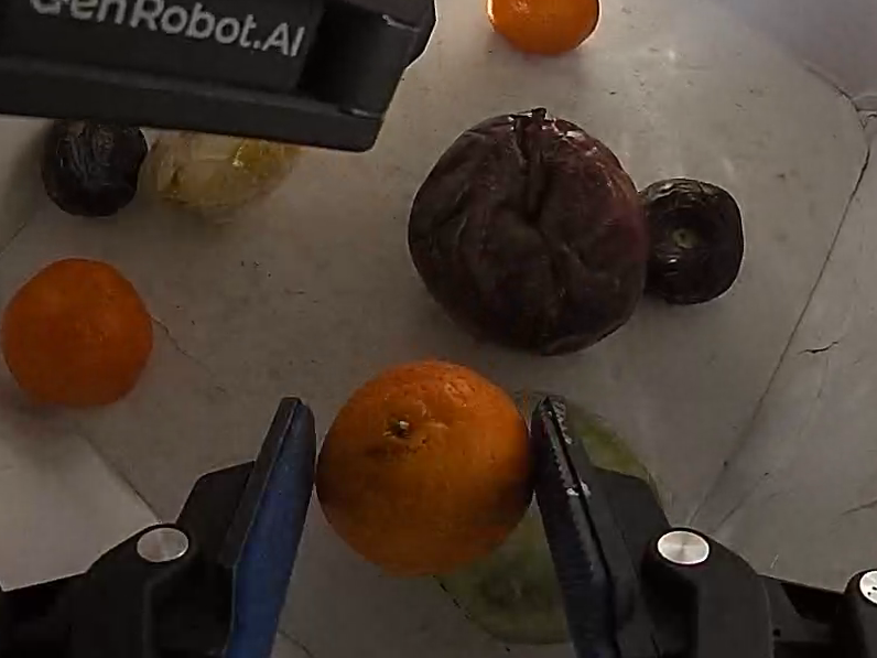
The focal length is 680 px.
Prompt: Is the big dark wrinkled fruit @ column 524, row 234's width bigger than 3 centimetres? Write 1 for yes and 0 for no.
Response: 1

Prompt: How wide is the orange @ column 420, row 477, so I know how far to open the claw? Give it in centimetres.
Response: Somewhere near 3.2 centimetres.

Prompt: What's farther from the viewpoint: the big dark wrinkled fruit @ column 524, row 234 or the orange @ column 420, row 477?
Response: Looks like the big dark wrinkled fruit.

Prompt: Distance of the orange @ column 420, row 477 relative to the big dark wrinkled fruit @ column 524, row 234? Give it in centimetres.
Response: 8.2 centimetres or so.

